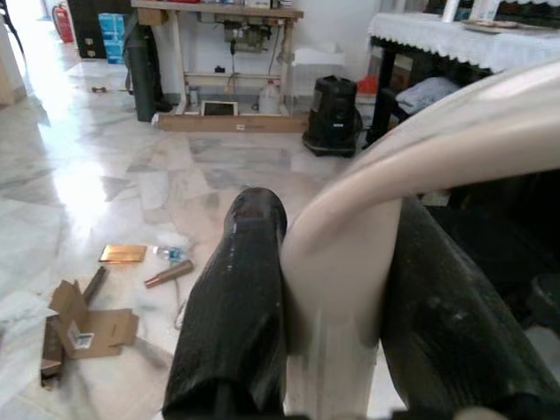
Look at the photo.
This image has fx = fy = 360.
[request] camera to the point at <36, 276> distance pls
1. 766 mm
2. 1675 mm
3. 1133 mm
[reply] 3. 1133 mm
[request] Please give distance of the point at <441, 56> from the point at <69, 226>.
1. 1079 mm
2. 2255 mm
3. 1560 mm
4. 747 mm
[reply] 3. 1560 mm
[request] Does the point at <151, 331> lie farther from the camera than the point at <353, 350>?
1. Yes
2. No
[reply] 1. Yes
